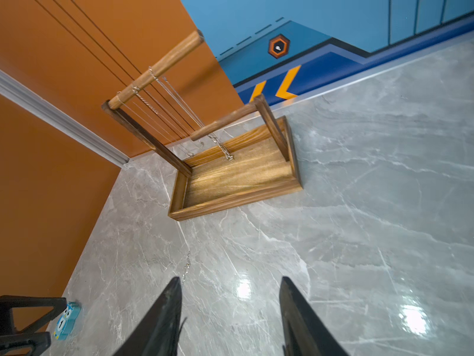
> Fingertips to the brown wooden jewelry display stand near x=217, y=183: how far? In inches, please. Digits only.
15.3
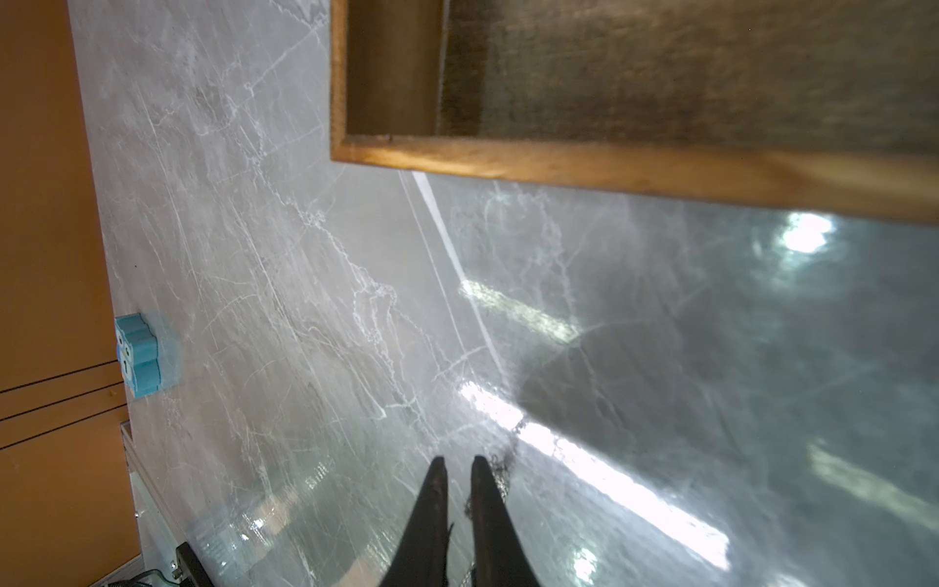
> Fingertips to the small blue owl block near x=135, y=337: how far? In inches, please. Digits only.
15.0
